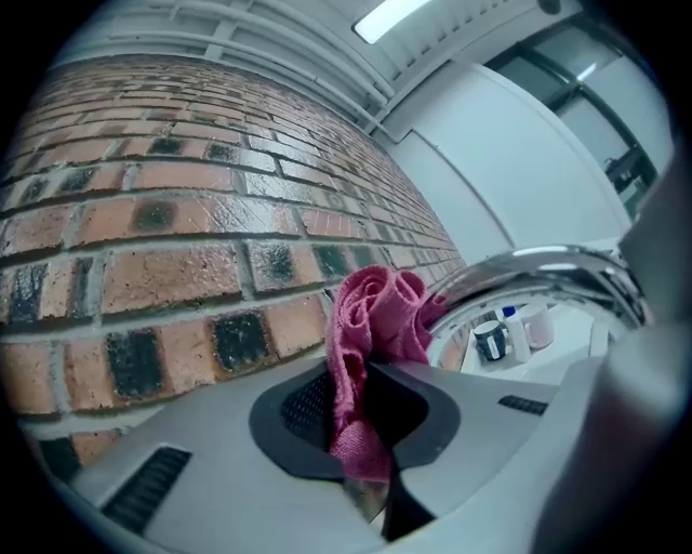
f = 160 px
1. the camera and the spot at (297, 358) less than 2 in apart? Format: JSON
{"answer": false}
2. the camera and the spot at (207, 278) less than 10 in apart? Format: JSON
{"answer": true}
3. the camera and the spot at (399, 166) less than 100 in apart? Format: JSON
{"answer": true}
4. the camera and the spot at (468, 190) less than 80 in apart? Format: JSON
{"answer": true}
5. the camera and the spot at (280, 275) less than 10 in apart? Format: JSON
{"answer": true}
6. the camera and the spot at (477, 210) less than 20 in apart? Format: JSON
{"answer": false}
